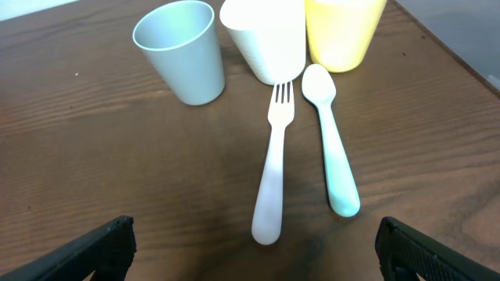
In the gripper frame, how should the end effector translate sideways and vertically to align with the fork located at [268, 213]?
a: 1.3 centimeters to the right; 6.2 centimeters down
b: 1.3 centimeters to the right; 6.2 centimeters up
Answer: a
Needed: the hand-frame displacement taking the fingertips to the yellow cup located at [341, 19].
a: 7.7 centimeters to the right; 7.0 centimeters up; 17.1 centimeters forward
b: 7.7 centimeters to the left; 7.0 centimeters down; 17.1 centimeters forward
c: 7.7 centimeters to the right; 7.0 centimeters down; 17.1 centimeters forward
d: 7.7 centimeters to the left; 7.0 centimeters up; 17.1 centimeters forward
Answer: a
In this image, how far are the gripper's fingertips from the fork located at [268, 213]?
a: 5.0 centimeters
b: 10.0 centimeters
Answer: b
